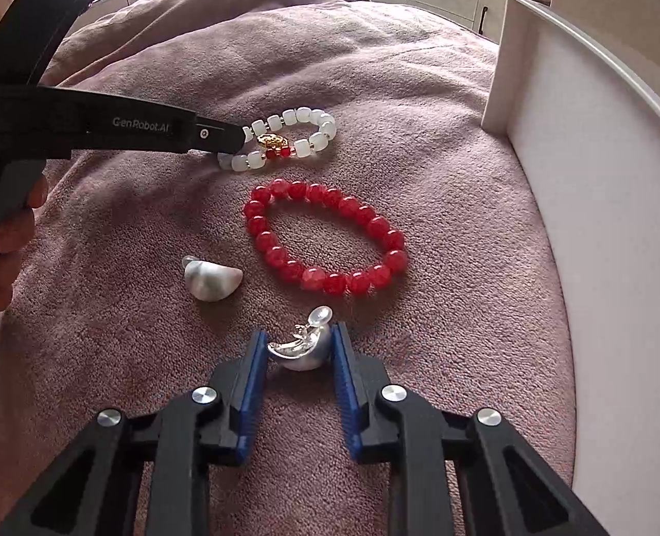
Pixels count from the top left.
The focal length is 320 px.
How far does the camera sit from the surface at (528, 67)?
0.125 meters
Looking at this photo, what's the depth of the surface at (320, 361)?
0.110 meters
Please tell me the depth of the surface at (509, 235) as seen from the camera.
0.137 meters
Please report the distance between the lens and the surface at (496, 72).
0.149 meters
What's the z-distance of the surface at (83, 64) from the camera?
0.226 meters
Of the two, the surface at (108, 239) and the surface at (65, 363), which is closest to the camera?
the surface at (65, 363)
